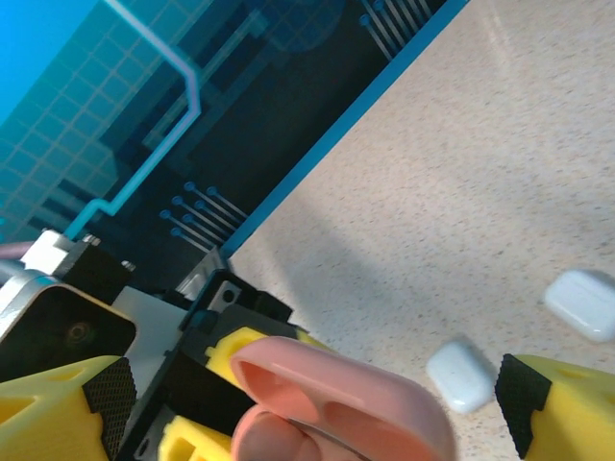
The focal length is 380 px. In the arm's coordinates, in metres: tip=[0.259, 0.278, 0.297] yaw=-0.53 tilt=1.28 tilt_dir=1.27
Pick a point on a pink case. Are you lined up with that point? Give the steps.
Pink case: pixel (330, 407)
Going straight down, the gripper lands at: (314, 374)
Offset right in the image ~ 0.003 m
Offset up in the image ~ -0.009 m
Image right, in the arm's axes = (cos(yaw), sin(yaw)) = (cos(-0.53), sin(-0.53)) = (0.863, -0.506)
Image up, in the arm's axes = (-sin(yaw), cos(yaw)) = (0.506, 0.863)
Move = offset right * image right + offset up * image up = 0.003 * (0.863, -0.506) + (-0.009) * (0.506, 0.863) = (-0.002, -0.009) m
Goal = tip + move = (0.259, 0.278) + (-0.002, -0.009) = (0.257, 0.269) m
Distance to move = sqrt((-0.002)**2 + (-0.009)**2) = 0.009 m
Lined up (within 0.02 m)? 0.009 < 0.02, so yes
